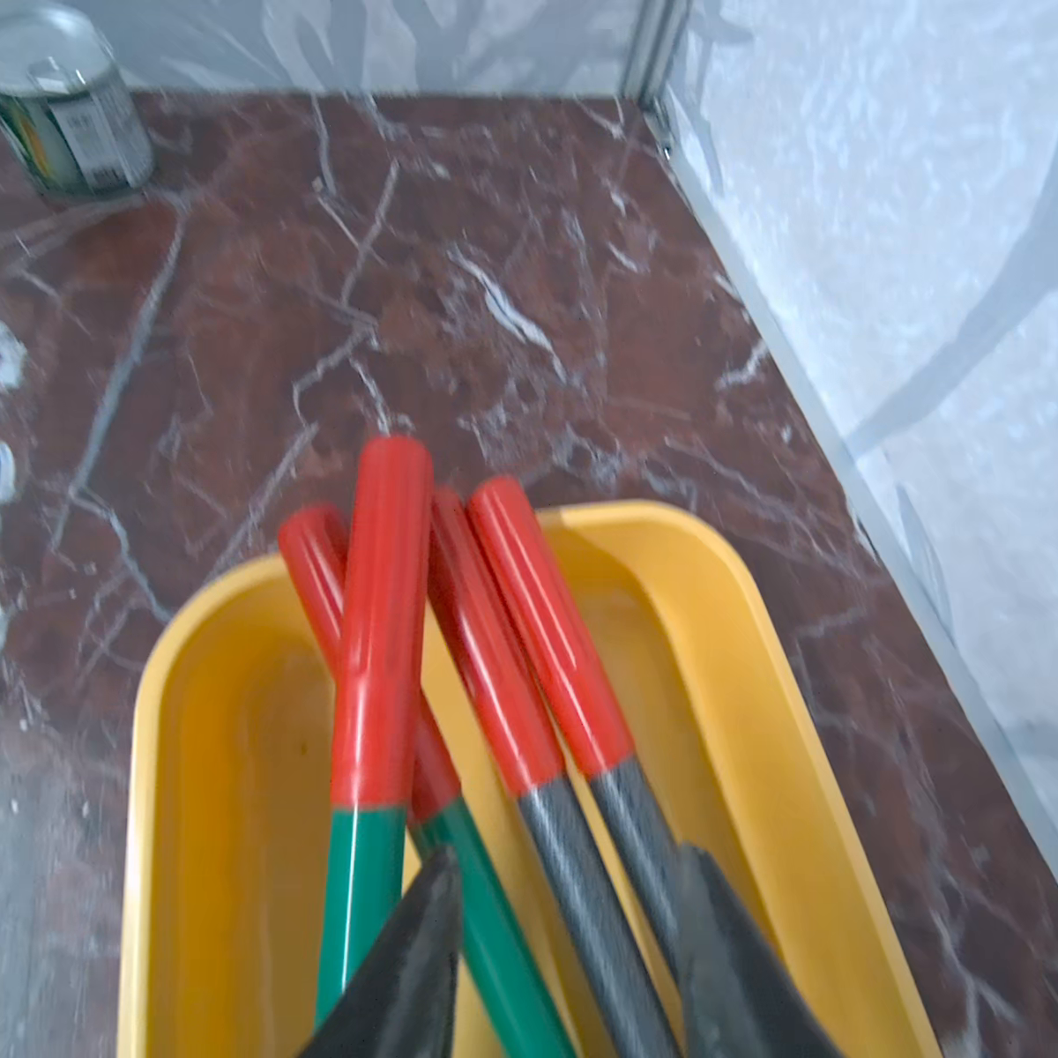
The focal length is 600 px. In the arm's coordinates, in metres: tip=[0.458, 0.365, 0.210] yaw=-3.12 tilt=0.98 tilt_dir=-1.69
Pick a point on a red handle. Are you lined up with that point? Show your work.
Red handle: pixel (504, 519)
Spot straight below the gripper: (490, 876)
Error right in the picture ≈ -0.006 m (as if seen from straight overhead; perspective puts the point's pixel right of the landing spot)
Error up in the picture ≈ 0.114 m
Picture right, in the arm's axes = (cos(yaw), sin(yaw)) = (cos(-3.12), sin(-3.12)) = (-1.000, -0.022)
Picture up, in the arm's axes = (-sin(yaw), cos(yaw)) = (0.022, -1.000)
Move = error right · picture right + error up · picture up = -0.006 · (-1.000, -0.022) + 0.114 · (0.022, -1.000) = (0.009, -0.114) m
Goal = tip + move = (0.458, 0.365) + (0.009, -0.114) = (0.467, 0.251) m
Length of the move = √(0.009² + (-0.114)²) = 0.114 m
Lined up (within 0.02 m)? 0.114 ≥ 0.02, so no
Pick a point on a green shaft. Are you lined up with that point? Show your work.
Green shaft: pixel (498, 957)
Spot straight below the gripper: (490, 876)
Error right in the picture ≈ 0.005 m
Error up in the picture ≈ -0.023 m
Picture right, in the arm's axes = (cos(yaw), sin(yaw)) = (cos(-3.12), sin(-3.12)) = (-1.000, -0.022)
Picture up, in the arm's axes = (-sin(yaw), cos(yaw)) = (0.022, -1.000)
Move = error right · picture right + error up · picture up = 0.005 · (-1.000, -0.022) + (-0.023) · (0.022, -1.000) = (-0.006, 0.023) m
Goal = tip + move = (0.458, 0.365) + (-0.006, 0.023) = (0.452, 0.388) m
Length of the move = √((-0.006)² + 0.023²) = 0.024 m
Lined up (within 0.02 m)? 0.024 ≥ 0.02, so no
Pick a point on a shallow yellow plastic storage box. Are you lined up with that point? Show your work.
Shallow yellow plastic storage box: pixel (234, 699)
Spot straight below the gripper: (490, 876)
Error right in the picture ≈ -0.110 m
Error up in the picture ≈ 0.060 m
Picture right, in the arm's axes = (cos(yaw), sin(yaw)) = (cos(-3.12), sin(-3.12)) = (-1.000, -0.022)
Picture up, in the arm's axes = (-sin(yaw), cos(yaw)) = (0.022, -1.000)
Move = error right · picture right + error up · picture up = -0.110 · (-1.000, -0.022) + 0.060 · (0.022, -1.000) = (0.111, -0.058) m
Goal = tip + move = (0.458, 0.365) + (0.111, -0.058) = (0.569, 0.307) m
Length of the move = √(0.111² + (-0.058)²) = 0.125 m
Lined up (within 0.02 m)? 0.125 ≥ 0.02, so no
